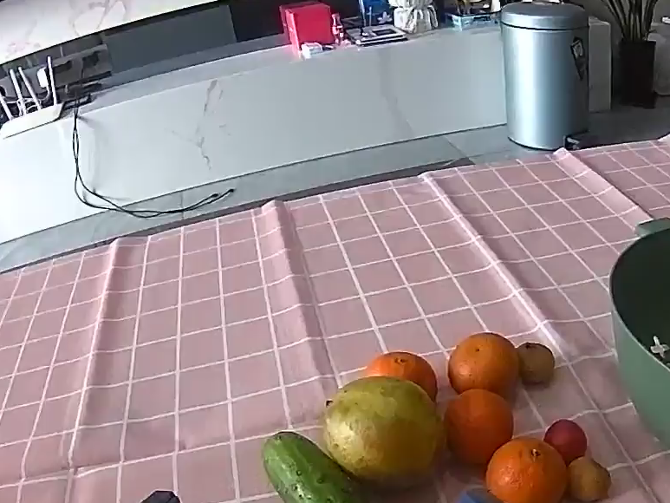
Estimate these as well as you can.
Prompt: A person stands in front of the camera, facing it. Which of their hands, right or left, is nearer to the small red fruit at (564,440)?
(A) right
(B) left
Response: B

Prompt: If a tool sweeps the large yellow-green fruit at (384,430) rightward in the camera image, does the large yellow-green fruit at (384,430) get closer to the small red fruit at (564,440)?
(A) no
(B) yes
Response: B

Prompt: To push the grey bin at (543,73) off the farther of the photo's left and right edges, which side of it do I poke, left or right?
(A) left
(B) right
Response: B

